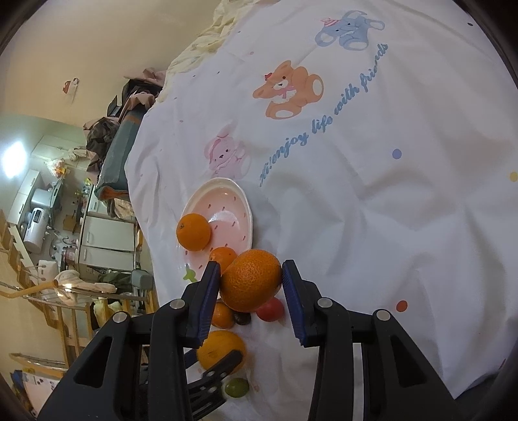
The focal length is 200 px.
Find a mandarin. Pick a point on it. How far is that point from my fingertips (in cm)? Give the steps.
Where the fingertips would meet: at (252, 270), depth ≈ 12.9 cm
Mandarin: at (251, 280), depth ≈ 11.0 cm
Ahead = object depth − fingertip depth = 11.0 − 12.9 = -1.9 cm
Right of the fingertips ≈ -0.1 cm
Down from the fingertips ≈ 0.0 cm
Straight-line distance = √(ahead² + right² + down²) = √((-1.9)² + (-0.1)² + 0.0²) = 1.9 cm
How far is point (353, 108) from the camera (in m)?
0.183
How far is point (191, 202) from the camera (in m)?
0.364
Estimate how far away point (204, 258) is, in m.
0.339
